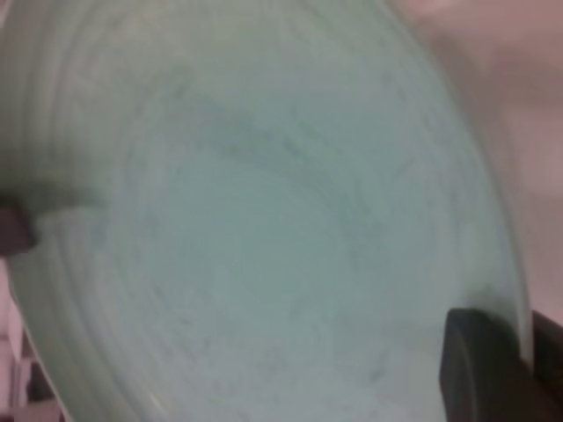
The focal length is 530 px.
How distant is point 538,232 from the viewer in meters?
0.205

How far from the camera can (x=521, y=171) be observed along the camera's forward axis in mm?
210

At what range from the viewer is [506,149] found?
0.214 meters

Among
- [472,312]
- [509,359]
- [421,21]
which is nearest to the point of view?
[509,359]

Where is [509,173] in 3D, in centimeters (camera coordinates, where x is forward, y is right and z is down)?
(21.3, 9.2, -1.7)

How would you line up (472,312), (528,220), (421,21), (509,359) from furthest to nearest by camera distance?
1. (421,21)
2. (528,220)
3. (472,312)
4. (509,359)

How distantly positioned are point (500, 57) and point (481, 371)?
0.154m

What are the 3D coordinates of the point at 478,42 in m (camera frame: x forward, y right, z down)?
(0.218, 0.081, -0.070)

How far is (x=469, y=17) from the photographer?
0.221 meters

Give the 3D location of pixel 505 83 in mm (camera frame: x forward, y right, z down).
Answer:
(211, 89, -52)

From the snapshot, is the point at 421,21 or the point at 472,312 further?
the point at 421,21

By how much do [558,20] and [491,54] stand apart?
0.089ft

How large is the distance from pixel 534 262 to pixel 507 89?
0.068m

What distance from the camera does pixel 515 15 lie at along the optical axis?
0.205 meters

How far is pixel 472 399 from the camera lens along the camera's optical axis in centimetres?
9.1

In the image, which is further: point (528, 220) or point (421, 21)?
point (421, 21)

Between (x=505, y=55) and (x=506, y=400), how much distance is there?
161 mm

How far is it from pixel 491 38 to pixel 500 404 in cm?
16.9

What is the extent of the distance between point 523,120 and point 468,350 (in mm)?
134

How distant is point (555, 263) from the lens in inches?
7.86

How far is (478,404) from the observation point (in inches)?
3.44

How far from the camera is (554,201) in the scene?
200 mm

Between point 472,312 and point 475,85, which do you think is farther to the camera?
point 475,85
